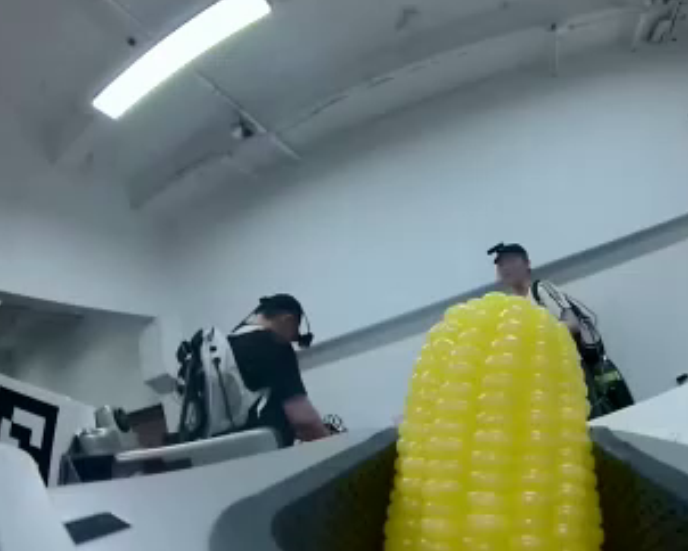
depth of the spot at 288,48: 7.5 feet
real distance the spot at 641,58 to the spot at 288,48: 9.1 feet
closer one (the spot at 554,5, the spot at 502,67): the spot at 554,5
